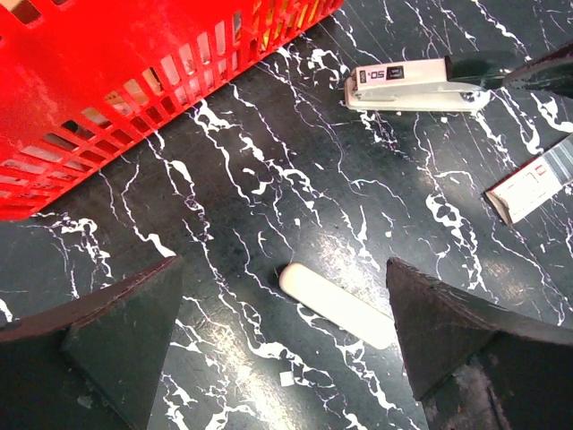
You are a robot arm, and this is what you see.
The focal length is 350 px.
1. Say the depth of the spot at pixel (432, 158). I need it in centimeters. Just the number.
35.7
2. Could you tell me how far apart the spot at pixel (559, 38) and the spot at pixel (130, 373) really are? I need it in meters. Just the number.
0.513
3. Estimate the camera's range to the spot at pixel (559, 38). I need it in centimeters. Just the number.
38.6
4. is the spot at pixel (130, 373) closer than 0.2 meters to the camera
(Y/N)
Y
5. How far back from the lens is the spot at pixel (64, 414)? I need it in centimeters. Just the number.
7.2
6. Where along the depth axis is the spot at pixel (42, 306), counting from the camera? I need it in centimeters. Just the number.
31.1
